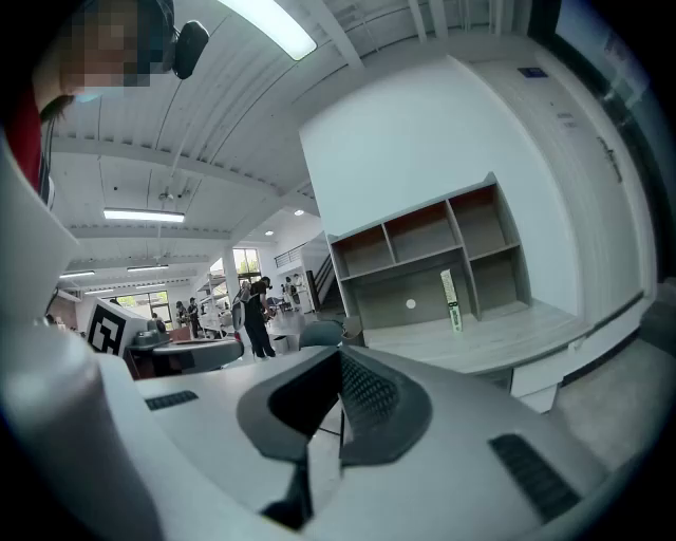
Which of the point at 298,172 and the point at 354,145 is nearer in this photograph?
the point at 354,145

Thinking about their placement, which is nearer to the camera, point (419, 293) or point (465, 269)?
point (465, 269)

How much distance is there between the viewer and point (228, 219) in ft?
9.395

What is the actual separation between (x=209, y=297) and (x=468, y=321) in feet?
15.184

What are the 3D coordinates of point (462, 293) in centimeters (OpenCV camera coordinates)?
(59.7, 13.7, 65.2)

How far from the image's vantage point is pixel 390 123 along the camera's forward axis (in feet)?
2.444

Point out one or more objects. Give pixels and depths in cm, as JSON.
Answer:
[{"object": "book", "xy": [451, 301], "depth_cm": 53.9}]

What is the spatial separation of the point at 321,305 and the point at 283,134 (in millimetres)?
4224

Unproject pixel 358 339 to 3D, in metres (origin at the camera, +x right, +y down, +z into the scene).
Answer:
(0.080, 0.299, 0.599)

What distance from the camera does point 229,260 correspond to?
11.708 feet

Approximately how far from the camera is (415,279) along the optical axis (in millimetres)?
765

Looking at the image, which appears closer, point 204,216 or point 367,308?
point 367,308

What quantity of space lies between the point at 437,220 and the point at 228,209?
327.9cm

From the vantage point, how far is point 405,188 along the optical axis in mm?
754

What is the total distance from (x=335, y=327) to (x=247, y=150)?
2.172m

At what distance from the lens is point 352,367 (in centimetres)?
8.6

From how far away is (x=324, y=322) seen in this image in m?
1.103

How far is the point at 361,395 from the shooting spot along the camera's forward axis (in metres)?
0.074
